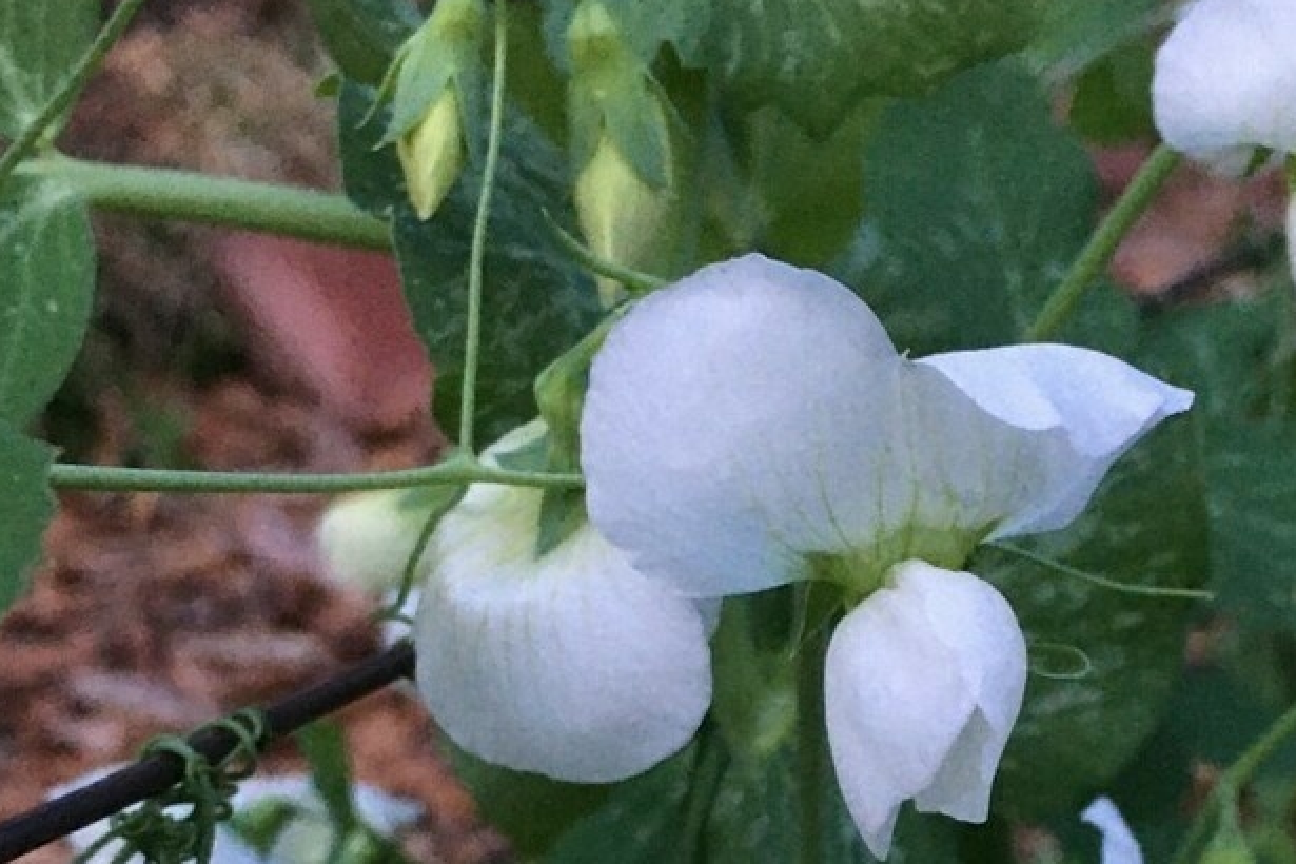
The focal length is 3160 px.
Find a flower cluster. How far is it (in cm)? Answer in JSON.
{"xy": [778, 502], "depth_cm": 23.8}
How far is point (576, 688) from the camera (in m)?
0.245
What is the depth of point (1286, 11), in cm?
27.5
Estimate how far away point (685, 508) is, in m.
0.235
